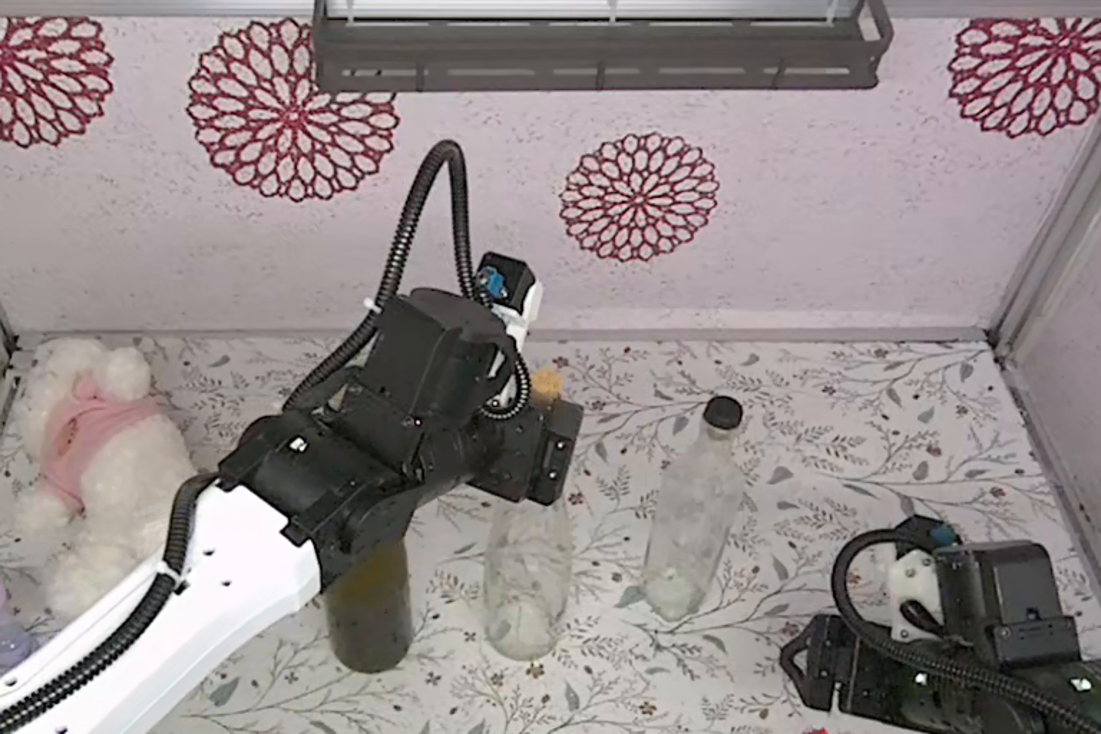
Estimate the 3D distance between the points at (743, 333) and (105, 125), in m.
0.74
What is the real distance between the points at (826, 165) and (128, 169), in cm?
72.5
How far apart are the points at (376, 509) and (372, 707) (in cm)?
46.3
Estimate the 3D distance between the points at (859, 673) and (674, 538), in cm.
26.3
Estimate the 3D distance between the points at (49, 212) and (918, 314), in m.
1.00
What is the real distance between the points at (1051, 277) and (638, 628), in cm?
63.4
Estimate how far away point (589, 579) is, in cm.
103.0
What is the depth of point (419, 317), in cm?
54.8
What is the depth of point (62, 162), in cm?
110.0
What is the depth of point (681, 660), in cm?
97.6
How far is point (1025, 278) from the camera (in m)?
1.21
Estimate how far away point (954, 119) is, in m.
1.07
